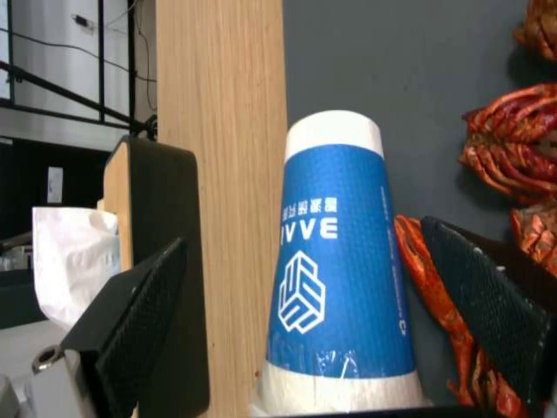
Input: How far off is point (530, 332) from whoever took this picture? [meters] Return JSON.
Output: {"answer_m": 0.069}
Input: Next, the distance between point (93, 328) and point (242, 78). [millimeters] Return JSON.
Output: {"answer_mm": 267}
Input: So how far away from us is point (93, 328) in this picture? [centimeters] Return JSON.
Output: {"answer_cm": 7.2}
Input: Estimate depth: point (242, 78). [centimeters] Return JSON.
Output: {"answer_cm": 30.6}
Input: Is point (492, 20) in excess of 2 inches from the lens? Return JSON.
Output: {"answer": true}
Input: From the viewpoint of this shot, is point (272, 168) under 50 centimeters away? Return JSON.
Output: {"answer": true}
